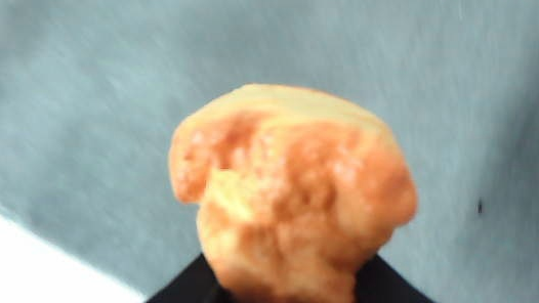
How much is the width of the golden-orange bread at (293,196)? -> It measures about 42 millimetres.
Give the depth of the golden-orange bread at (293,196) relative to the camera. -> 80 millimetres or so.
